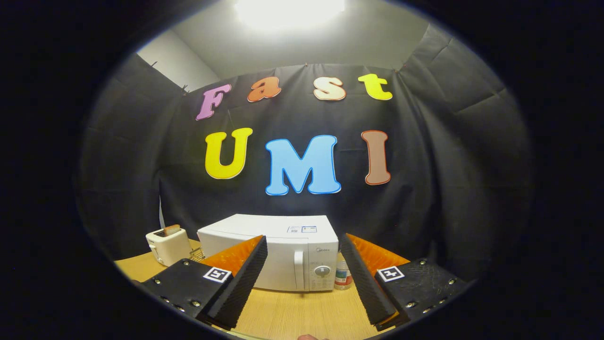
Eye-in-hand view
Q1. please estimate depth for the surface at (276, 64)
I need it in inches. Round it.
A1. 53

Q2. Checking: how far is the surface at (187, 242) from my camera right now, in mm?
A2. 487

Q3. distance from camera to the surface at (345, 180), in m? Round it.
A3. 0.68

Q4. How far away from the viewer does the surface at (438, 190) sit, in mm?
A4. 555

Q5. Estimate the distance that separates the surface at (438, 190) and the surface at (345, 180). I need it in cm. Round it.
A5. 50

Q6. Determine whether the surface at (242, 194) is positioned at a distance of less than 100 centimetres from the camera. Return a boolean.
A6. true

